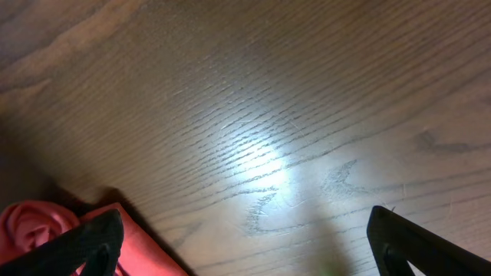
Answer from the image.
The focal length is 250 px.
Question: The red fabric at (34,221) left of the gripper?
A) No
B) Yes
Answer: B

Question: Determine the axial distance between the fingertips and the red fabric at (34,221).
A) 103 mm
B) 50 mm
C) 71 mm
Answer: A

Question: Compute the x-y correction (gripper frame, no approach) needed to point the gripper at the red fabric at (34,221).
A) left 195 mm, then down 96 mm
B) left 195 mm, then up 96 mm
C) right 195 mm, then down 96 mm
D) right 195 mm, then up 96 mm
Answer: A

